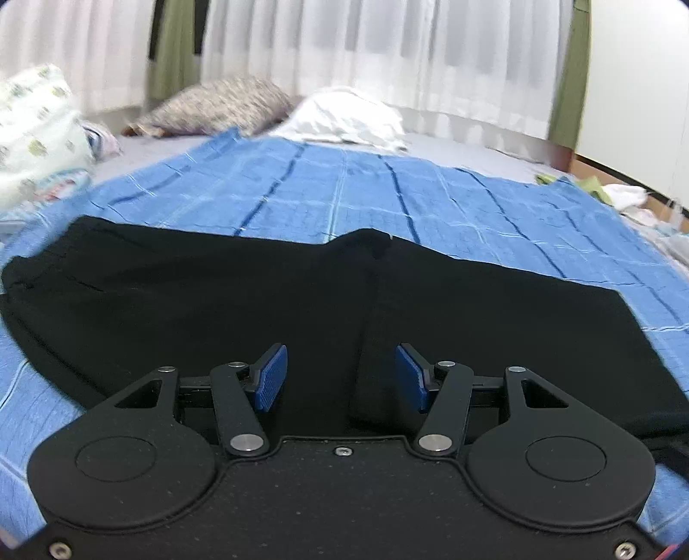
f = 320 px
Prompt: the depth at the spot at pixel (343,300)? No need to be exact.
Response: 10 in

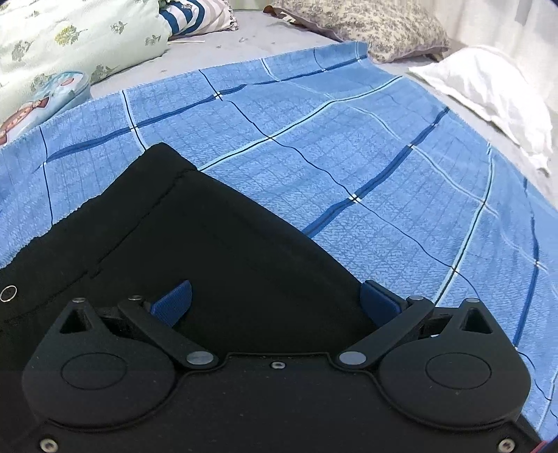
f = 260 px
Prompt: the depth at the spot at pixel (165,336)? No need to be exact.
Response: 3 in

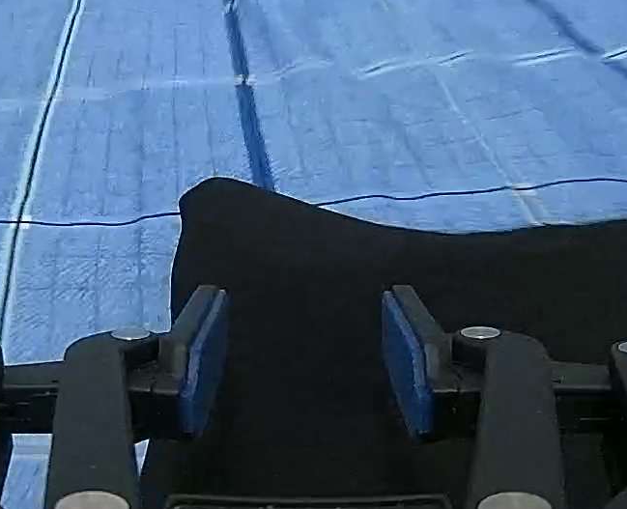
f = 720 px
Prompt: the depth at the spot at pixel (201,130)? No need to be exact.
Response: 13 in

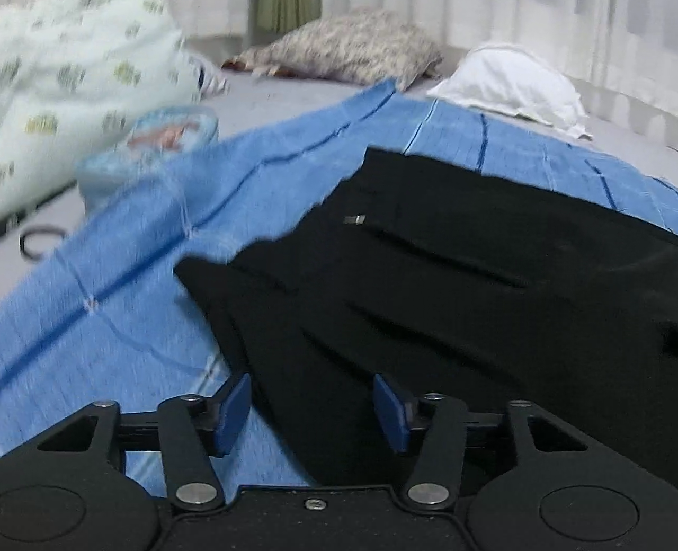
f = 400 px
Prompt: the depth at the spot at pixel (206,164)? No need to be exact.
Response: 14 in

